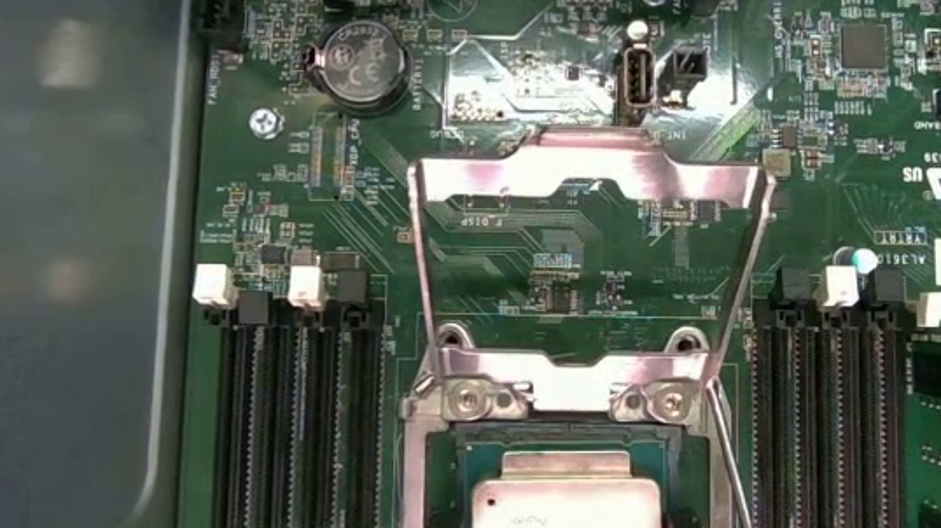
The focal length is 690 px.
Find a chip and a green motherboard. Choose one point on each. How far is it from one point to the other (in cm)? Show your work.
Chip: at (861, 39), depth ≈ 17.0 cm
Green motherboard: at (831, 60), depth ≈ 17.0 cm
Offset in the image plane ≈ 0.9 cm
Depth offset = 17.0 − 17.0 = 0.0 cm
Total distance = √(offset in the image plane² + depth offset²) = √(0.9² + 0.0²) = 0.9 cm
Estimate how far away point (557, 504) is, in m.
0.149
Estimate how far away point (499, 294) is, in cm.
16.5
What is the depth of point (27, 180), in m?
0.115
